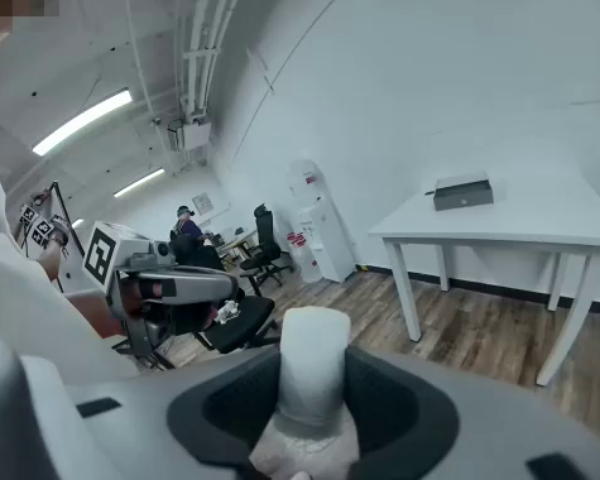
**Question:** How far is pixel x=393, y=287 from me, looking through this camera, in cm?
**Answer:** approx. 141.1 cm

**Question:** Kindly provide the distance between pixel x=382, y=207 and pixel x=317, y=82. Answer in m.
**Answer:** approx. 1.053 m

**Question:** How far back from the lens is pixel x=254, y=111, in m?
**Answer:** approx. 1.981 m

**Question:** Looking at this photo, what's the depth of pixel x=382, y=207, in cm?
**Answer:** approx. 134.2 cm

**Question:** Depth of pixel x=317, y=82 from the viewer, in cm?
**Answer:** approx. 119.9 cm

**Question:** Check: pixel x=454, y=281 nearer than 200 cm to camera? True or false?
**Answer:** true

